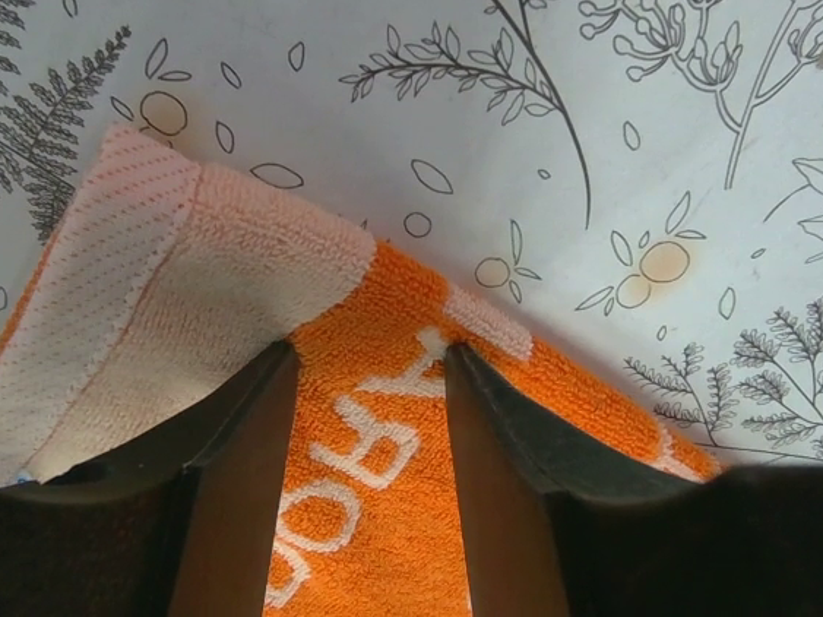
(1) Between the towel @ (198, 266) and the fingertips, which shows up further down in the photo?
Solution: The fingertips
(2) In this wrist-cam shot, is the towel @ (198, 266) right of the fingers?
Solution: No
